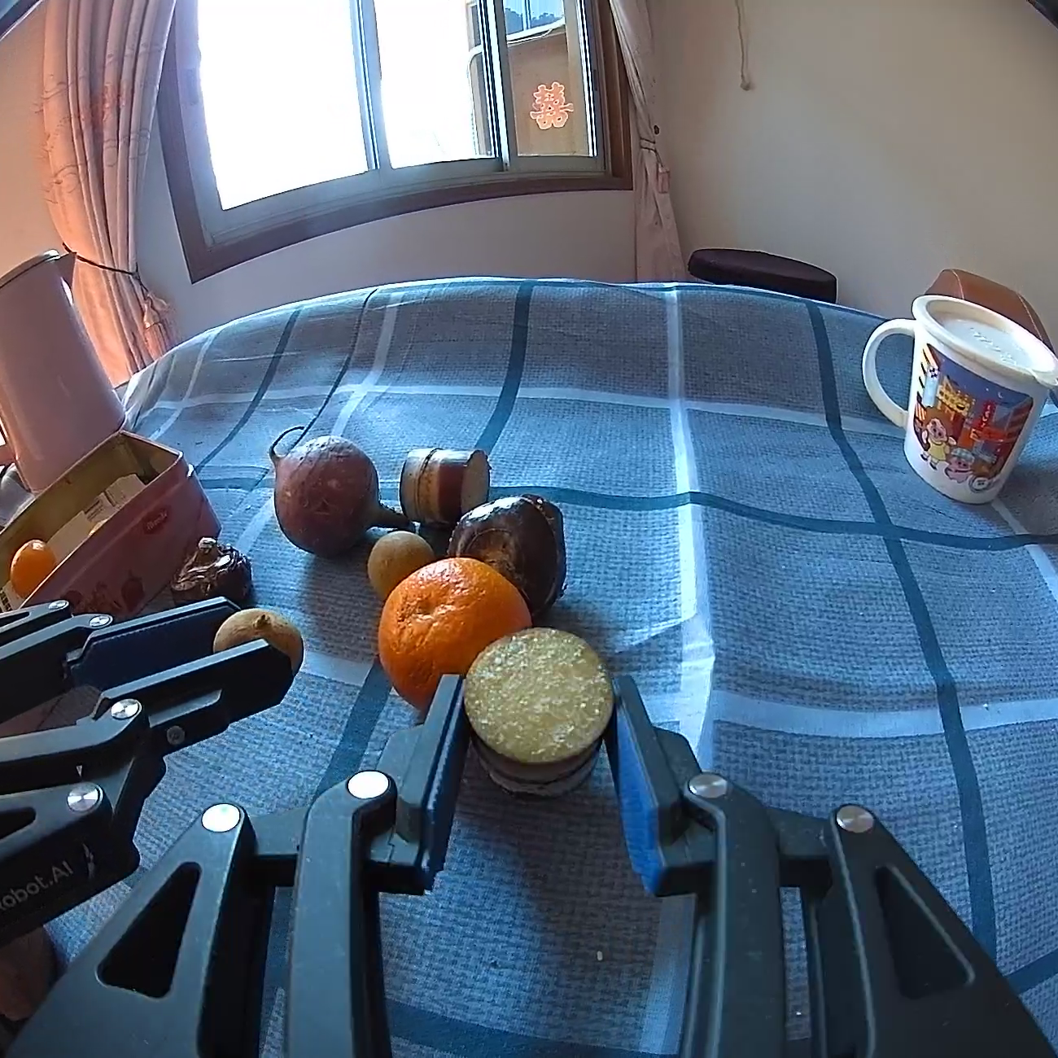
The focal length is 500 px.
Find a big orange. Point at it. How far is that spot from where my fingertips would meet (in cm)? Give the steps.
Where the fingertips would meet: at (537, 697), depth ≈ 12.9 cm
Big orange: at (451, 623), depth ≈ 13.2 cm
Ahead = object depth − fingertip depth = 13.2 − 12.9 = 0.3 cm
Right of the fingertips ≈ -2.3 cm
Down from the fingertips ≈ -1.9 cm
Distance = √(ahead² + right² + down²) = √(0.3² + (-2.3)² + (-1.9)²) = 3.0 cm
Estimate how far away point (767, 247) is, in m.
1.777
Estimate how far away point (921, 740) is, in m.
0.123
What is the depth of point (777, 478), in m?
0.229
